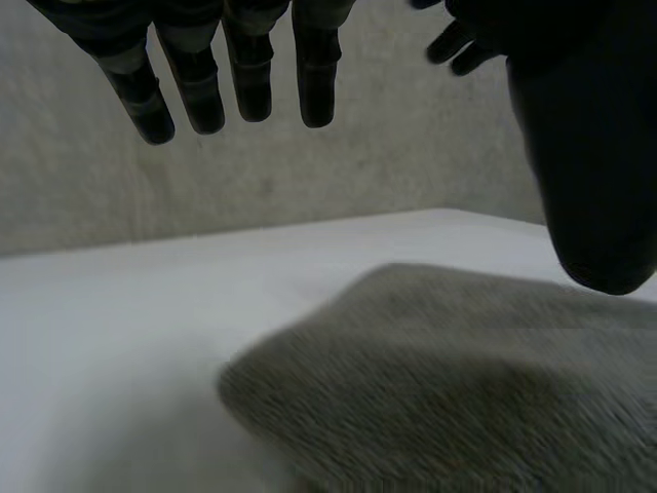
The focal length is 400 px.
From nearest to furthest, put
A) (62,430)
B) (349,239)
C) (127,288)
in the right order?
1. (62,430)
2. (127,288)
3. (349,239)

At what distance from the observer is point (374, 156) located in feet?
2.66

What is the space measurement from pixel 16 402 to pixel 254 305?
0.623ft

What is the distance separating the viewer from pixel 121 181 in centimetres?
58.8

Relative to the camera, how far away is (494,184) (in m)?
1.02

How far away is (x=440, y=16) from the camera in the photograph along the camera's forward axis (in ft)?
2.68

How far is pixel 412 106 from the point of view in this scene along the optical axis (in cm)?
83.0

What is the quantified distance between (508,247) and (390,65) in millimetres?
424

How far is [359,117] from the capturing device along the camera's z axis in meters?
0.77

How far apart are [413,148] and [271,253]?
1.474ft

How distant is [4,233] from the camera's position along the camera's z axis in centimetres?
53.1

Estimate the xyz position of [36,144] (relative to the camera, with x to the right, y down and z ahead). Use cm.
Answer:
(-38.7, -14.0, 52.7)

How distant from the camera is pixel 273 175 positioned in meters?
0.71

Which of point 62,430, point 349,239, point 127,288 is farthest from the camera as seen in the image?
point 349,239

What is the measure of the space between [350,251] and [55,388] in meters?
0.38

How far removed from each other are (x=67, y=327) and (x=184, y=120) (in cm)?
37.9

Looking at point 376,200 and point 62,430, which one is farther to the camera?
point 376,200

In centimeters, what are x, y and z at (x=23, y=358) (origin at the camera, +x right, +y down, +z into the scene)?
(-22.4, 8.0, 29.1)

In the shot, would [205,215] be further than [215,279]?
Yes

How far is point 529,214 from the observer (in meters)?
1.12

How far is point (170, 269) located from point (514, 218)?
923 millimetres

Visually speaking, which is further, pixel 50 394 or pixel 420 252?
pixel 420 252

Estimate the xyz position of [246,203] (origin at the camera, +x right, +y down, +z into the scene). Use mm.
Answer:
(-142, -79, 695)
